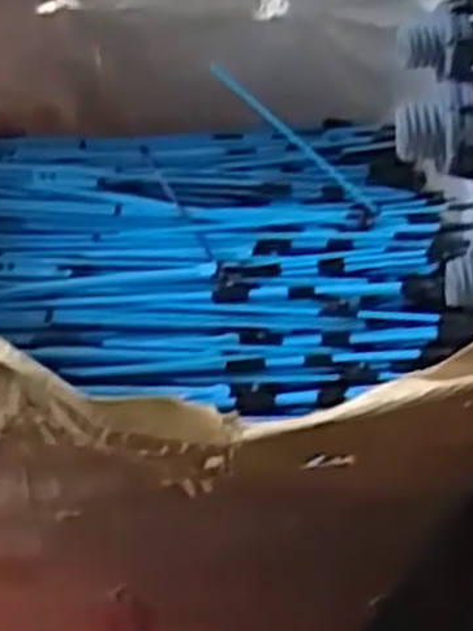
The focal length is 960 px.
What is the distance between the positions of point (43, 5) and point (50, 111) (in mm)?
106

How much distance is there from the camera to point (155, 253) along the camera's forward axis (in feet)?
1.803

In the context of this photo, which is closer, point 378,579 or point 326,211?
point 326,211

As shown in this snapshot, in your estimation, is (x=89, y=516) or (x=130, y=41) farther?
(x=130, y=41)

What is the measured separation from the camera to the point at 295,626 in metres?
0.706

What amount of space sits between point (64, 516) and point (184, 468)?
0.387 ft

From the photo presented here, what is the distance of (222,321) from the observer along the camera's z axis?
525mm

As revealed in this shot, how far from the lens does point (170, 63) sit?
0.640m

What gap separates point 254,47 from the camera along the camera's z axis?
62.5 centimetres

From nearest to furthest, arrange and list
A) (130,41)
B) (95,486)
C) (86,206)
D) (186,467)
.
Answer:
1. (186,467)
2. (95,486)
3. (86,206)
4. (130,41)

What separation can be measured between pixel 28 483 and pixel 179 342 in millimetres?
105

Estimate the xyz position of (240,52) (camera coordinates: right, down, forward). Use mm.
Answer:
(3, -178, 631)

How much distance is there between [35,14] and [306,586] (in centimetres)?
40.1

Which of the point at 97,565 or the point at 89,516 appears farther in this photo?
the point at 97,565

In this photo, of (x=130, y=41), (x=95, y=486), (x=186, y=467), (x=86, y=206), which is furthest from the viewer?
(x=130, y=41)

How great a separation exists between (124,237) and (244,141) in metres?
0.146

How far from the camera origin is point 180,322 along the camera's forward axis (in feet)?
1.729

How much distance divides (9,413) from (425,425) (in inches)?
7.02

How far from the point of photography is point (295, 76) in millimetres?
644

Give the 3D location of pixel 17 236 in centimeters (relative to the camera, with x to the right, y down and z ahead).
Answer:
(-12.7, -4.6, 55.5)

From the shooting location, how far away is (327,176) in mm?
632

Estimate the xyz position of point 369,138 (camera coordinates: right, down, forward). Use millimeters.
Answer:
(94, -125, 667)

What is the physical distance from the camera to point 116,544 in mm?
559
